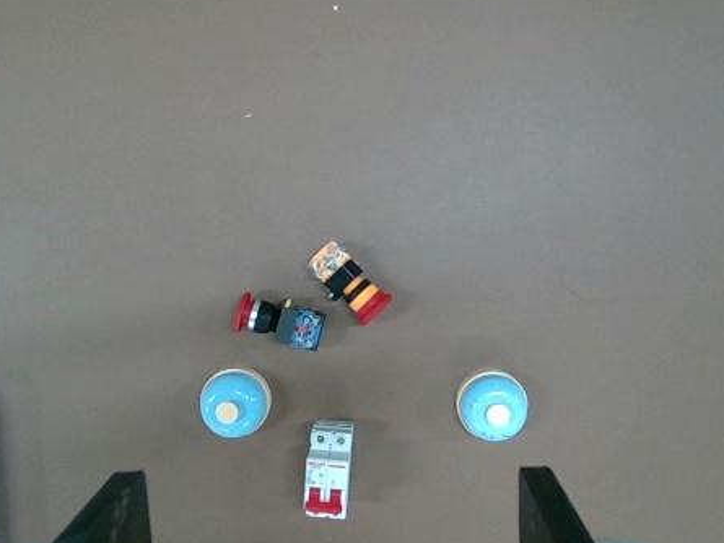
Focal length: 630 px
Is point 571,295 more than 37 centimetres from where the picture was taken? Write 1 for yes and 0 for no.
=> 1
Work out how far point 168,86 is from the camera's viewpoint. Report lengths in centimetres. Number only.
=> 58.4
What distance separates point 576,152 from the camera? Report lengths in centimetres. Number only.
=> 57.1
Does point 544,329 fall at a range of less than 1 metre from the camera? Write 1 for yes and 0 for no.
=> 1
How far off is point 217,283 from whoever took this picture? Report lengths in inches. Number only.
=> 23.3
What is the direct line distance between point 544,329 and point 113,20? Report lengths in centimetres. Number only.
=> 49.5
